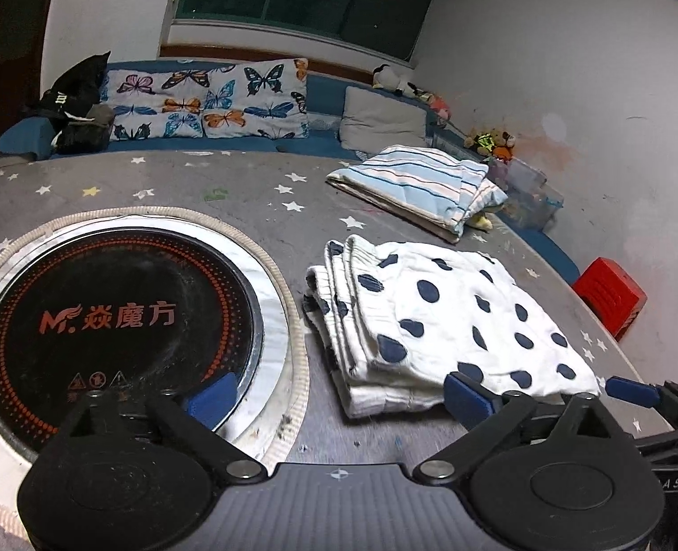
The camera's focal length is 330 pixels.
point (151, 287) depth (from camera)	24 centimetres.
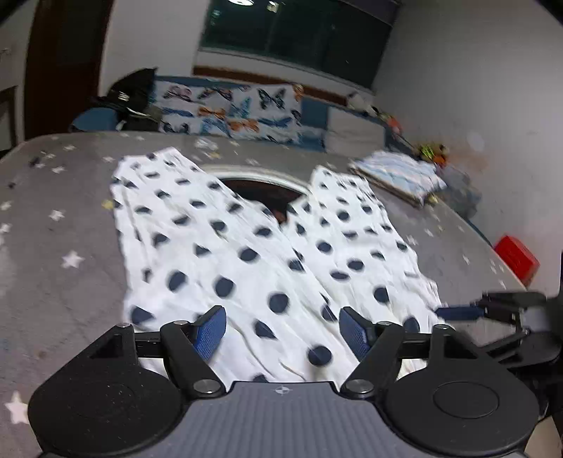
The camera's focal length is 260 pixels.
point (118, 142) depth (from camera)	47 centimetres.
